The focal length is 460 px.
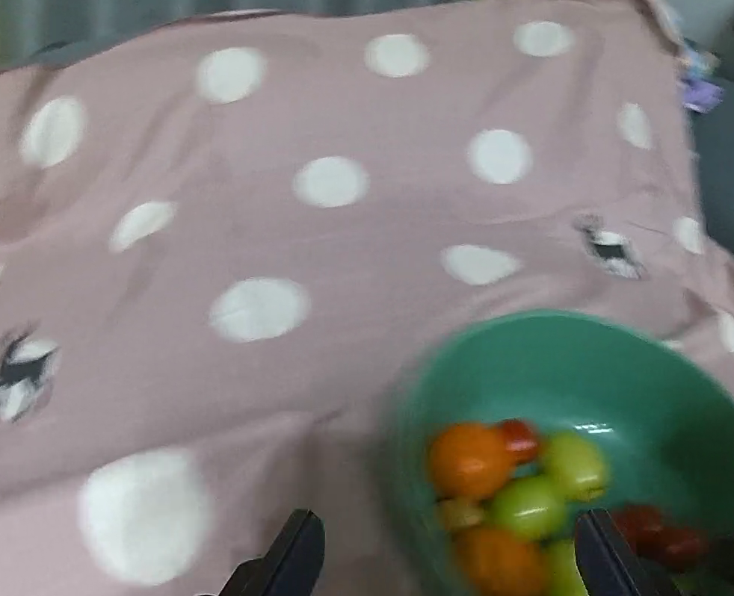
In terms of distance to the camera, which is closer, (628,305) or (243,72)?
(628,305)

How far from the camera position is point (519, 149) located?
517mm

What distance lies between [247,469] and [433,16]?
22.47 inches

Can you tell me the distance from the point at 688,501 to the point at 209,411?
300 millimetres

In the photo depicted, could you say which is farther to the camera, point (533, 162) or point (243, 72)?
point (533, 162)

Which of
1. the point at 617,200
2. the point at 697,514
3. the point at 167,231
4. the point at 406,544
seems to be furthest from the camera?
the point at 617,200

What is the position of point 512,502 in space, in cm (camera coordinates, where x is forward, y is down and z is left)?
(19.8, 9.8, -6.9)

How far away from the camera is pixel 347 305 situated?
0.351m

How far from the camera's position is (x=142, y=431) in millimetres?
245

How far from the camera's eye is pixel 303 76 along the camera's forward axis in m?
0.488

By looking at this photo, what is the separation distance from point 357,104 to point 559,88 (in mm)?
248

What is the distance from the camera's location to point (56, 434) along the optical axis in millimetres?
233

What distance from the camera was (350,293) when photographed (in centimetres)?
36.3

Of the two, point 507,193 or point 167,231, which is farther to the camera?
point 507,193

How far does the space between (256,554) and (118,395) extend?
5.75 inches

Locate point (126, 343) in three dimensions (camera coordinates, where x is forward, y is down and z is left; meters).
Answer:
(0.300, 0.023, 0.174)

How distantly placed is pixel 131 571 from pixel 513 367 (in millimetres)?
233

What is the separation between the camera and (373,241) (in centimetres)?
42.4

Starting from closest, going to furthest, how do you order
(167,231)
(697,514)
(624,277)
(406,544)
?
(406,544)
(697,514)
(167,231)
(624,277)

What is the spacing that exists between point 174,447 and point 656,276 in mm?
528

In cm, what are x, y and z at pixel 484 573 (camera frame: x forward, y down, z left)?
(15.7, 11.0, -4.5)

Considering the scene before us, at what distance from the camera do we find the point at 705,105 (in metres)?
0.600

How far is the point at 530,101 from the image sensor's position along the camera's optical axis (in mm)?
515
